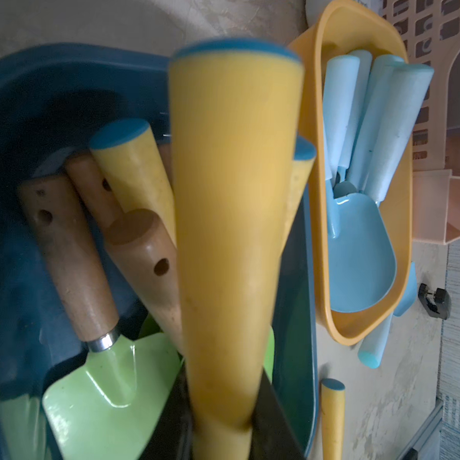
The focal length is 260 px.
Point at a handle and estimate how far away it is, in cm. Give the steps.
Location: (49, 200)
Opposite edges: (41, 178), (97, 339)
Size in pixels = √((97 - 41)² + (339 - 178)²) = 170 px
True size ≈ 7.9 cm
Depth = focal length × true size / size in pixels = 260 × 7.9 / 170 = 12.1 cm
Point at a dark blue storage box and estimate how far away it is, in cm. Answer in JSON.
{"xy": [64, 88], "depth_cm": 9.6}
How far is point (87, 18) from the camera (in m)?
0.141
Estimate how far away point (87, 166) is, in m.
0.112
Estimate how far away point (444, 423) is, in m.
0.643
